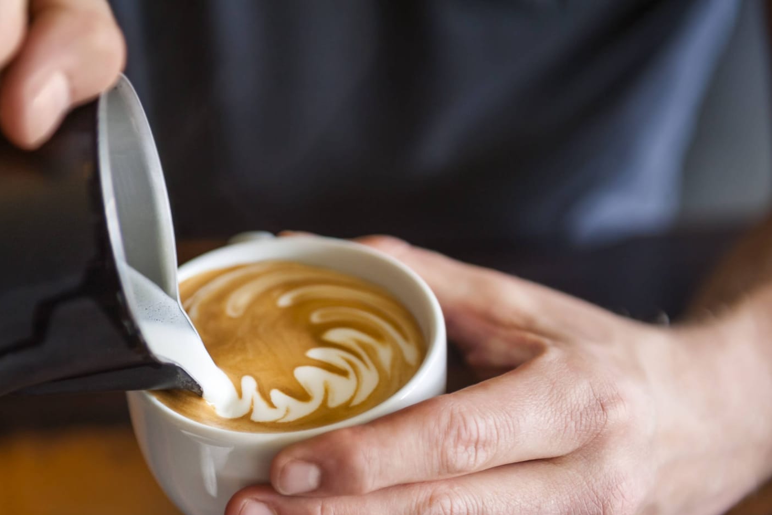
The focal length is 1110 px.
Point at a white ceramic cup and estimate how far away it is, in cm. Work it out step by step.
Position in the image: (252, 453)
Edge pixels: (163, 485), (405, 267)
Size in pixels = √((405 − 163)² + (485 − 267)²) = 326 px
Real size ≈ 9.3 cm
Depth = focal length × real size / size in pixels = 1110 × 9.3 / 326 = 31.7 cm
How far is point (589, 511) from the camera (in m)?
0.334
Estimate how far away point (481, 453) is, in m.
0.311
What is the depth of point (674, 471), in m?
0.376
